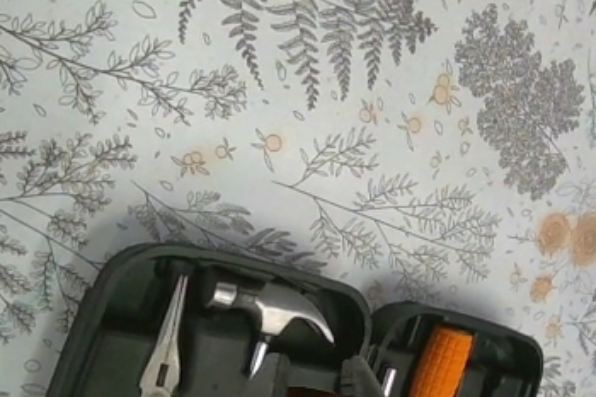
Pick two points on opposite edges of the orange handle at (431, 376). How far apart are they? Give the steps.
Actual size ≈ 2.6 cm
Opposite edges: (416, 371), (458, 385)
Size in the image = sqrt((458 - 416)^2 + (385 - 371)^2) = 44 px
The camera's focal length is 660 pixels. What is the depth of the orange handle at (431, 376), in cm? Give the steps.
Distance from the camera = focal length * actual size / size in the image = 660 * 2.6 / 44 = 39.0 cm
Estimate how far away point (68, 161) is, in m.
0.274
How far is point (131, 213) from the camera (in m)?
0.295
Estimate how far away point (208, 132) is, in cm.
30.4
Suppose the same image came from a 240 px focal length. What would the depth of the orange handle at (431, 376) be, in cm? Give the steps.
Distance from the camera = focal length * actual size / size in the image = 240 * 2.6 / 44 = 14.2 cm
